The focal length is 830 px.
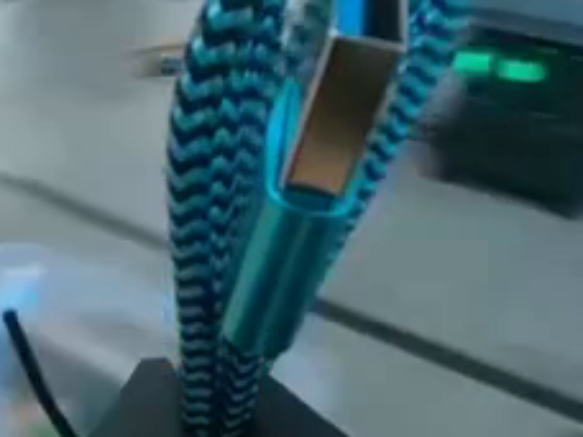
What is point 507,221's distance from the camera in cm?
252.4

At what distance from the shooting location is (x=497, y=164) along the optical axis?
263.6 centimetres

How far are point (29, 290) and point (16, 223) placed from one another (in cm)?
189.2

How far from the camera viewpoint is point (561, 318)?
2.094 meters

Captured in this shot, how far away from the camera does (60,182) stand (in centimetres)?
232.5

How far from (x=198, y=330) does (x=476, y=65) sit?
255.1 cm

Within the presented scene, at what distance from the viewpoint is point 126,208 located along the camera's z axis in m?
2.262

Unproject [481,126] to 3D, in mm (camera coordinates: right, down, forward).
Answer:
(537, -266, 2600)

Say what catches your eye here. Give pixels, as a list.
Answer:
- teal braided USB cable (308, 72)

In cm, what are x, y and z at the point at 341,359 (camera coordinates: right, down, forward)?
(9.7, 29.9, 180.1)

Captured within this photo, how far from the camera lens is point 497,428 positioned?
1.697 meters

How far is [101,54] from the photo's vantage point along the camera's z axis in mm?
3405

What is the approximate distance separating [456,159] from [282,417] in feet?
8.620

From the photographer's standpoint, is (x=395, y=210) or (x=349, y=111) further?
(x=395, y=210)

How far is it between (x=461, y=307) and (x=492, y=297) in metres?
0.104

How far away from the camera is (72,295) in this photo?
0.958 feet

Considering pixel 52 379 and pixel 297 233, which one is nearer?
pixel 297 233

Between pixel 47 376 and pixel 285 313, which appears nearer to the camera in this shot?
pixel 285 313
